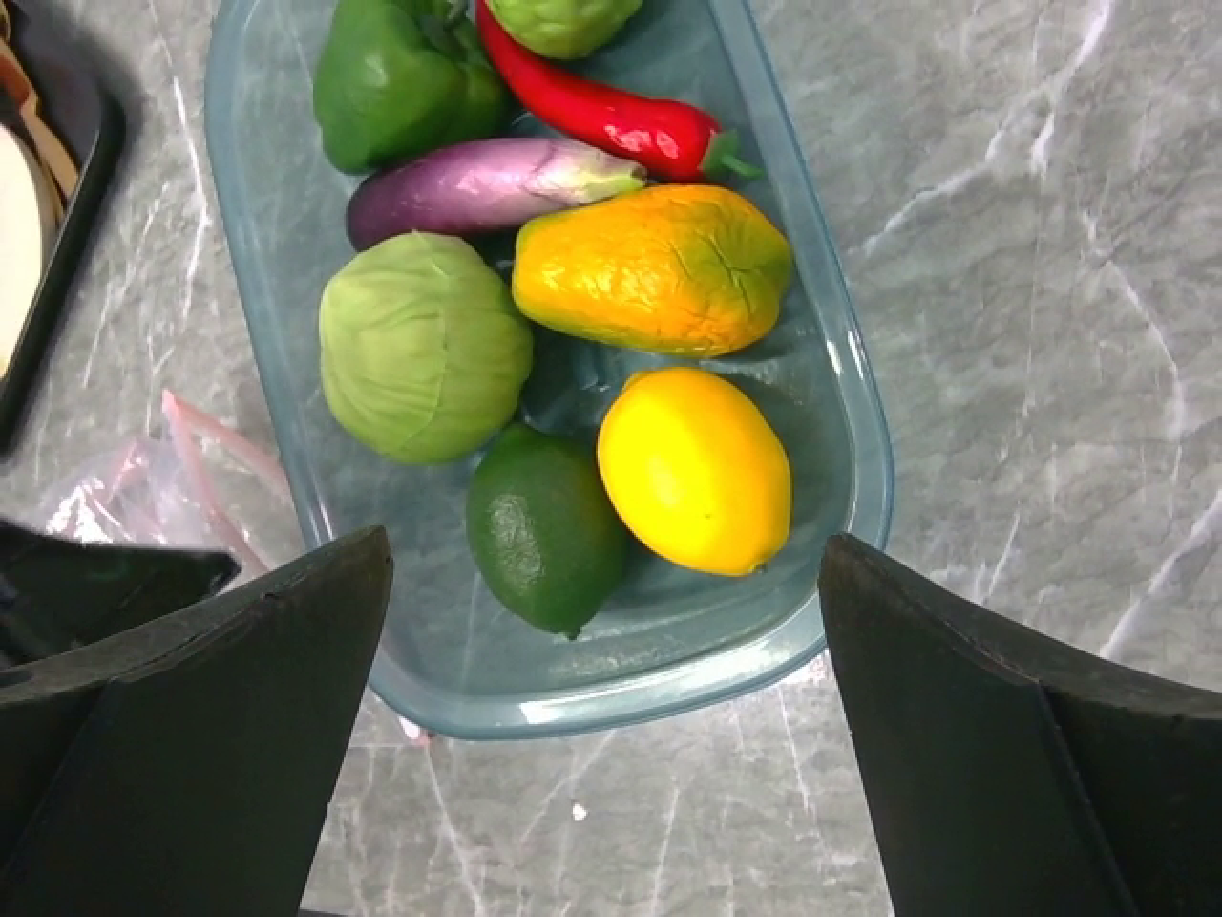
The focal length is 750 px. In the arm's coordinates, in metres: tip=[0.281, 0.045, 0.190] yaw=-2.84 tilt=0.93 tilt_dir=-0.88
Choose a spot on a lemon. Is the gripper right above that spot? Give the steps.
Lemon: at (694, 470)
Where the gripper would land: (794, 491)
Offset right in the image ≈ -0.029 m
Offset up in the image ≈ 0.008 m
Image right, in the arm's axes = (cos(yaw), sin(yaw)) = (cos(-2.84), sin(-2.84)) = (-0.955, -0.297)
Image up, in the arm's axes = (-sin(yaw), cos(yaw)) = (0.297, -0.955)
Move = offset right * image right + offset up * image up = -0.029 * (-0.955, -0.297) + 0.008 * (0.297, -0.955) = (0.030, 0.001) m
Goal = tip + move = (0.281, 0.045) + (0.030, 0.001) = (0.311, 0.046) m
Distance to move = sqrt(0.030^2 + 0.001^2) = 0.030 m
Lined up (within 0.02 m)? 0.030 >= 0.02, so no
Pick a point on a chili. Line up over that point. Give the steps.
Chili: at (592, 109)
Where the gripper would land: (794, 491)
Offset right in the image ≈ -0.083 m
Offset up in the image ≈ 0.154 m
Image right, in the arm's axes = (cos(yaw), sin(yaw)) = (cos(-2.84), sin(-2.84)) = (-0.955, -0.297)
Image up, in the arm's axes = (-sin(yaw), cos(yaw)) = (0.297, -0.955)
Move = offset right * image right + offset up * image up = -0.083 * (-0.955, -0.297) + 0.154 * (0.297, -0.955) = (0.125, -0.122) m
Goal = tip + move = (0.281, 0.045) + (0.125, -0.122) = (0.406, -0.077) m
Distance to move = sqrt(0.125^2 + (-0.122)^2) = 0.175 m
Lined up to begin with (within 0.02 m)? 0.175 >= 0.02, so no
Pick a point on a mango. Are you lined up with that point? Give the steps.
Mango: at (652, 268)
Where the gripper would land: (794, 491)
Offset right in the image ≈ -0.043 m
Offset up in the image ≈ 0.079 m
Image right, in the arm's axes = (cos(yaw), sin(yaw)) = (cos(-2.84), sin(-2.84)) = (-0.955, -0.297)
Image up, in the arm's axes = (-sin(yaw), cos(yaw)) = (0.297, -0.955)
Move = offset right * image right + offset up * image up = -0.043 * (-0.955, -0.297) + 0.079 * (0.297, -0.955) = (0.065, -0.063) m
Goal = tip + move = (0.281, 0.045) + (0.065, -0.063) = (0.346, -0.018) m
Distance to move = sqrt(0.065^2 + (-0.063)^2) = 0.091 m
Lined up (within 0.02 m)? 0.091 >= 0.02, so no
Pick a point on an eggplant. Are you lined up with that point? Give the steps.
Eggplant: at (487, 188)
Where the gripper would land: (794, 491)
Offset right in the image ≈ -0.124 m
Offset up in the image ≈ 0.123 m
Image right, in the arm's axes = (cos(yaw), sin(yaw)) = (cos(-2.84), sin(-2.84)) = (-0.955, -0.297)
Image up, in the arm's axes = (-sin(yaw), cos(yaw)) = (0.297, -0.955)
Move = offset right * image right + offset up * image up = -0.124 * (-0.955, -0.297) + 0.123 * (0.297, -0.955) = (0.155, -0.081) m
Goal = tip + move = (0.281, 0.045) + (0.155, -0.081) = (0.436, -0.036) m
Distance to move = sqrt(0.155^2 + (-0.081)^2) = 0.175 m
Lined up (within 0.02 m)? 0.175 >= 0.02, so no
